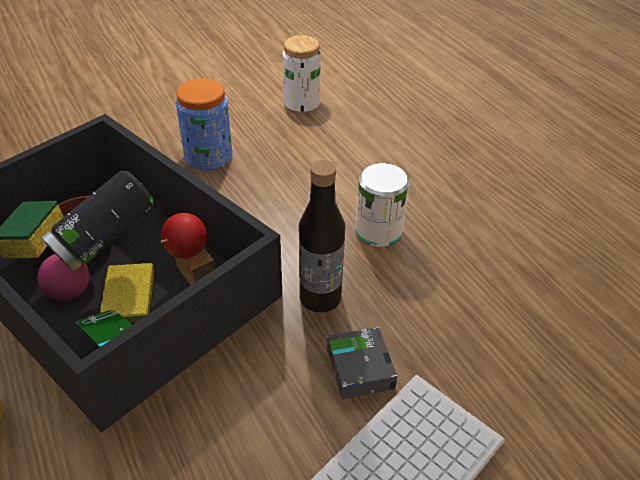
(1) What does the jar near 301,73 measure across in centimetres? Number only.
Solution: 7
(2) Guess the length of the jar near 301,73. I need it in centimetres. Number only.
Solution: 14
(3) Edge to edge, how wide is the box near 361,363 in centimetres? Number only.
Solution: 7
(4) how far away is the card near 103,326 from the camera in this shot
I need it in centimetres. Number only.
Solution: 85
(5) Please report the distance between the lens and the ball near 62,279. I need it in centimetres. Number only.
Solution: 89
